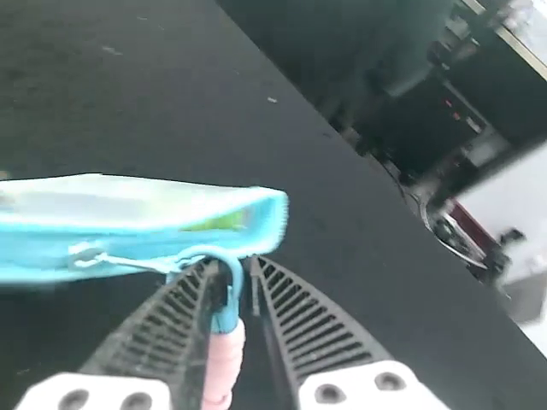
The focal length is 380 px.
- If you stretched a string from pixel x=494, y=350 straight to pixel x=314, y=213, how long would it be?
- around 0.234 meters
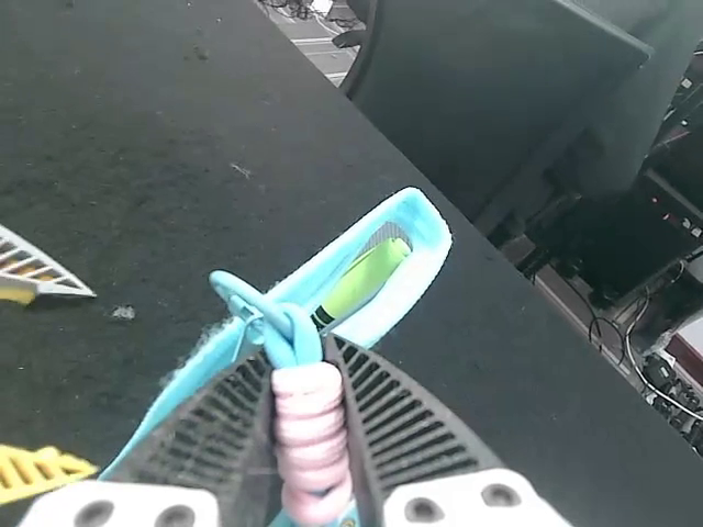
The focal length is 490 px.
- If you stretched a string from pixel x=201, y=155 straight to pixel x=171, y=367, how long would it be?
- around 0.195 meters
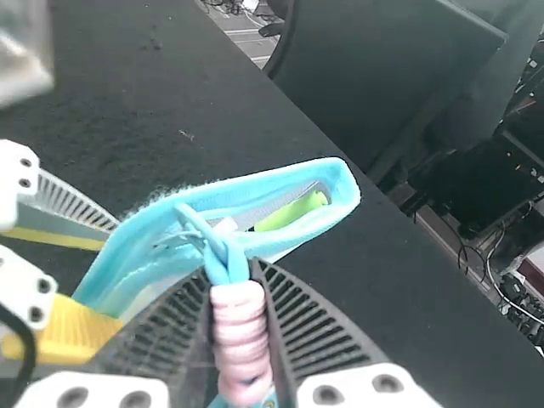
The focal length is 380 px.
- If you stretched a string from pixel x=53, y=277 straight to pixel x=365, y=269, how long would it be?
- around 0.291 meters
